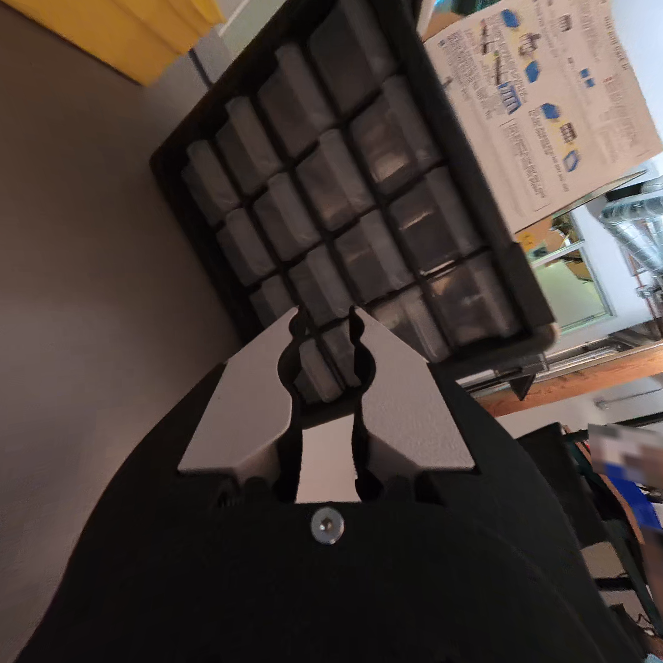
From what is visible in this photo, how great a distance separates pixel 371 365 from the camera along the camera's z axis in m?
0.10

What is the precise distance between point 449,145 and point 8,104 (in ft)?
0.85

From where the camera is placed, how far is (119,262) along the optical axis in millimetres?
182

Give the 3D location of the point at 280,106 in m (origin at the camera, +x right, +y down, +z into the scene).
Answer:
(-0.037, -0.160, 0.198)

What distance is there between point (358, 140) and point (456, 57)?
1.102 feet

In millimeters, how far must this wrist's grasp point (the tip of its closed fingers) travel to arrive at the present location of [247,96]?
174

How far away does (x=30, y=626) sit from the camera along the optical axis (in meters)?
0.10

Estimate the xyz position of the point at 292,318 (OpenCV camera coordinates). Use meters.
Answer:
(-0.017, -0.006, 0.121)

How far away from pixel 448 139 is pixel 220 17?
251mm

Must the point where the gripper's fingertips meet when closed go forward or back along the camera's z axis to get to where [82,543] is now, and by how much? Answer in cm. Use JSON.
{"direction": "back", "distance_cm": 10.2}

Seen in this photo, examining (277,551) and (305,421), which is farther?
(305,421)

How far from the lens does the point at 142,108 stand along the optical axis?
265 millimetres

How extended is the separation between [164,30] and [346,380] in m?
0.34

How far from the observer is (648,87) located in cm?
181.4

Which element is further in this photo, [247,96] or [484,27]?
[484,27]

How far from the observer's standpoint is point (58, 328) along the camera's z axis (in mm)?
140

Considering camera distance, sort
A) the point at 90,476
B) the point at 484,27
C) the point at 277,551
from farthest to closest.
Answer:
the point at 484,27, the point at 90,476, the point at 277,551

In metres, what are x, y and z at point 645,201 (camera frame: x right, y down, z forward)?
(2.528, -1.043, 2.237)

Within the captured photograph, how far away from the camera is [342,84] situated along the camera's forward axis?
182 millimetres

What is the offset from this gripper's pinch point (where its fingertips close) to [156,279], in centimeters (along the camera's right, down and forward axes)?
(-12.4, -2.4, 4.7)

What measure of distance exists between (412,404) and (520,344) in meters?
0.13

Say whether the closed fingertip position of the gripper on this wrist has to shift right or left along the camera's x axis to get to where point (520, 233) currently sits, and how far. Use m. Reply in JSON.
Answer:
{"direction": "right", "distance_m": 0.275}

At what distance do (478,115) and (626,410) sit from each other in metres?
5.49

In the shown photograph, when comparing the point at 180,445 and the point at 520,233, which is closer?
the point at 180,445

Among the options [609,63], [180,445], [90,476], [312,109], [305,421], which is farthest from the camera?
[609,63]

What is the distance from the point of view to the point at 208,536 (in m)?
0.05

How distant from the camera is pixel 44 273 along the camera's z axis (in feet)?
0.47
